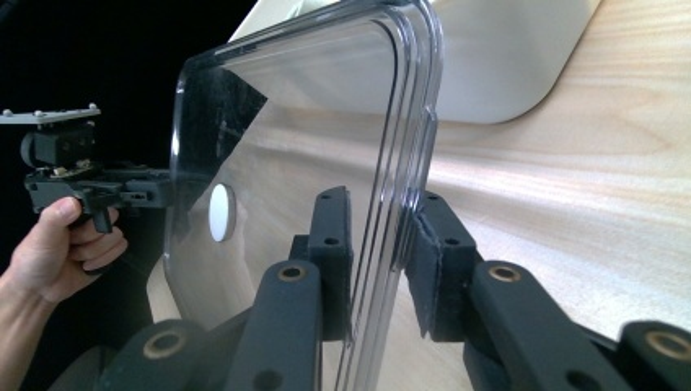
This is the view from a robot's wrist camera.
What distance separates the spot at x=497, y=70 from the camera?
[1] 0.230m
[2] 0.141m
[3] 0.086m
2
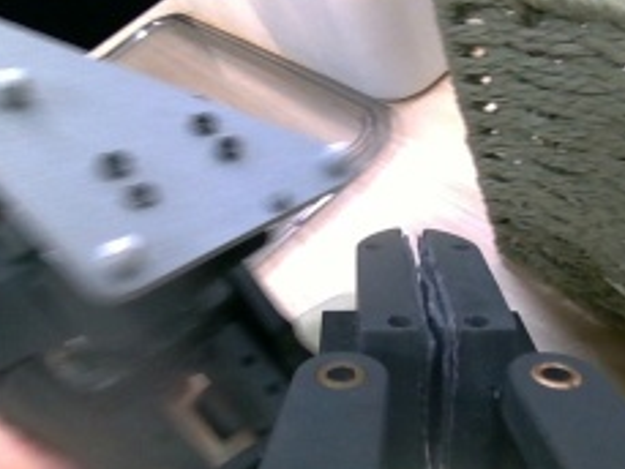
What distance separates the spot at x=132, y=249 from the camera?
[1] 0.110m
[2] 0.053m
1
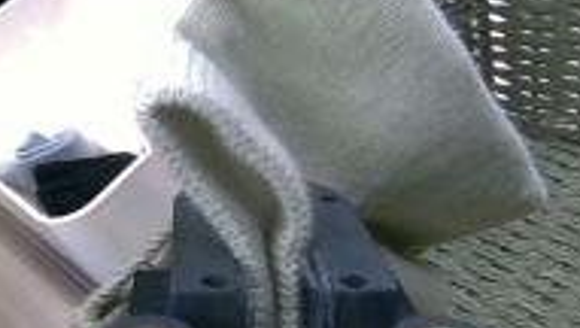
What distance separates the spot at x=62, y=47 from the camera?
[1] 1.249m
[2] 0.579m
2
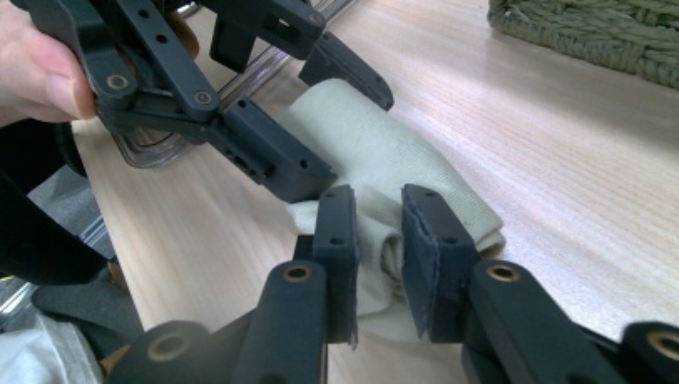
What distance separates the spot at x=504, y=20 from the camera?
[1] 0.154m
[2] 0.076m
1
